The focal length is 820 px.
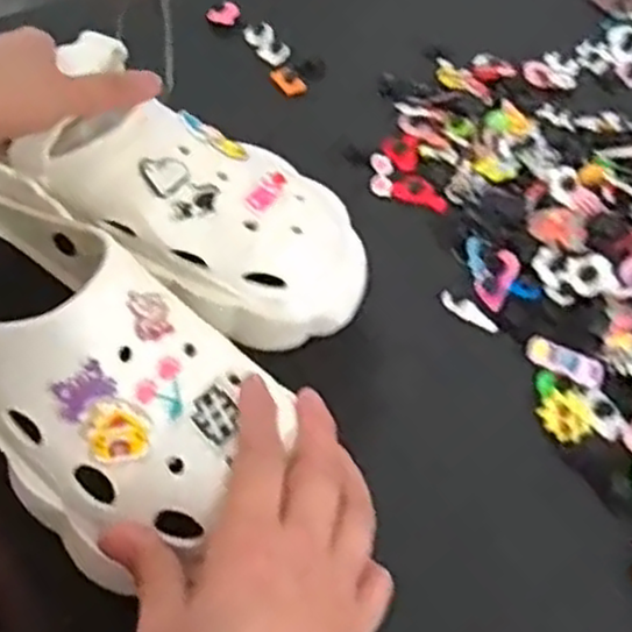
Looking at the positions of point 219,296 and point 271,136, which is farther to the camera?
point 271,136

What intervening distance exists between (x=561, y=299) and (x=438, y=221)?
3.48 inches

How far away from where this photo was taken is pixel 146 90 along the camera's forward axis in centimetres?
42.9

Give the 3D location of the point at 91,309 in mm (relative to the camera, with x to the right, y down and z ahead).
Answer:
(-105, -3, 377)

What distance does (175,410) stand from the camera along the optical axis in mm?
382

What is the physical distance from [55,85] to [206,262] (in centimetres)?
12.5

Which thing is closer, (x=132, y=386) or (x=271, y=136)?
(x=132, y=386)

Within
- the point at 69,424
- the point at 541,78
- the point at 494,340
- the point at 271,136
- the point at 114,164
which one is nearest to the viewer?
the point at 69,424

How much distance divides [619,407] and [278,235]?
0.222 meters

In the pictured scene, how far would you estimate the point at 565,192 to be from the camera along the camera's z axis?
1.951 ft

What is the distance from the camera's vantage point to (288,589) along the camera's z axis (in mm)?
331

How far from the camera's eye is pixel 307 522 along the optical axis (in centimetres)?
35.4

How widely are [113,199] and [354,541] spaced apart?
0.671 feet

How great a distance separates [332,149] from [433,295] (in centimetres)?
13.2

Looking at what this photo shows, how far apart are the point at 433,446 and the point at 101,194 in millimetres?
243

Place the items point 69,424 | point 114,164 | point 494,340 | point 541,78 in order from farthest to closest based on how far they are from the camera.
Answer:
point 541,78 > point 494,340 > point 114,164 > point 69,424

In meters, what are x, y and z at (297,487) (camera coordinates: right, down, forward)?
(-0.010, 0.068, 0.359)

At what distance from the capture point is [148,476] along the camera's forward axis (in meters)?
0.377

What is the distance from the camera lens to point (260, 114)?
1.973 feet

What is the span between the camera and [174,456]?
1.243ft

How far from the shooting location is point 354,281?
482 mm

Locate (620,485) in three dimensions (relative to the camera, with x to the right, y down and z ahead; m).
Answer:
(0.157, 0.085, 0.500)

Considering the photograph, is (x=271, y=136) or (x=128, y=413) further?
(x=271, y=136)
